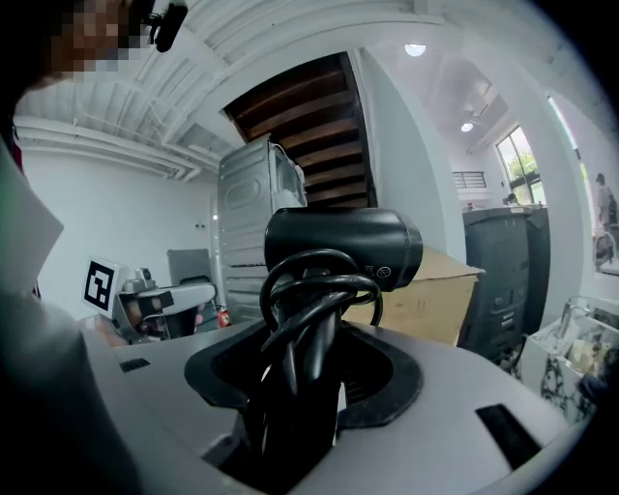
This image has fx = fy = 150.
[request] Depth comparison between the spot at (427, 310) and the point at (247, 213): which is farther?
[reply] the point at (247, 213)
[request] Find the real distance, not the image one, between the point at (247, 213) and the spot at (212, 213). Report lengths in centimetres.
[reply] about 196.6 centimetres
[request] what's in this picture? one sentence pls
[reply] A fisheye view of a white-walled room with a black cylindrical device and its coiled cable up close on a grey surface, and a cardboard box, large grey cases and a black-and-white square marker behind it.
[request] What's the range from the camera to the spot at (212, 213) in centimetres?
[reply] about 225.6 centimetres
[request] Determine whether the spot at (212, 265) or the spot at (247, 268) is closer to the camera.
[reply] the spot at (247, 268)
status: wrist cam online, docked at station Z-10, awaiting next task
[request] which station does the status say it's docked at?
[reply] Station Z-10
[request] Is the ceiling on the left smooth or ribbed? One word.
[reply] Ribbed
